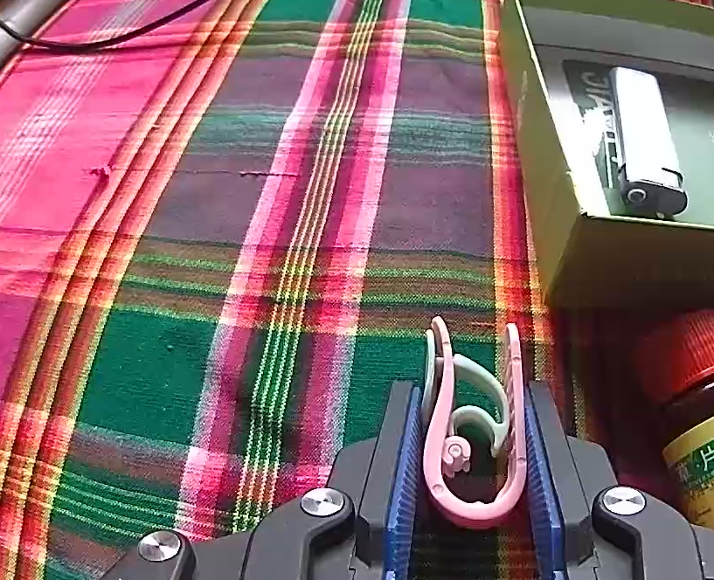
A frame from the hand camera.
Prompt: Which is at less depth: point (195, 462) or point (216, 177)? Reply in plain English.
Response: From the camera's viewpoint, the closer of point (195, 462) and point (216, 177) is point (195, 462).

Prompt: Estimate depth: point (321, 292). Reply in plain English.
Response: The camera is separated from point (321, 292) by 15.1 cm.

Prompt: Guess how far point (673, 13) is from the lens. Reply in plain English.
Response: Point (673, 13) is at a depth of 18.9 cm.

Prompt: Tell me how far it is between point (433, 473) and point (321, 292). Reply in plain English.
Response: Measured in 3D, the distance from point (433, 473) to point (321, 292) is 6.5 cm.

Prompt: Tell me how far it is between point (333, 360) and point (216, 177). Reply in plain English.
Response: A string stretched from point (333, 360) to point (216, 177) would measure 8.2 cm.

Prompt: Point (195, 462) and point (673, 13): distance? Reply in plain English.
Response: The distance separating point (195, 462) and point (673, 13) is roughly 25.4 cm.

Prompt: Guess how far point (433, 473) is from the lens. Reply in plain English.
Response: The estimated depth of point (433, 473) from the camera is 10.4 cm.

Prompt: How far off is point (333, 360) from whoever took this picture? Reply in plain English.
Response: Along the camera's viewing axis, point (333, 360) is 14.0 cm out.

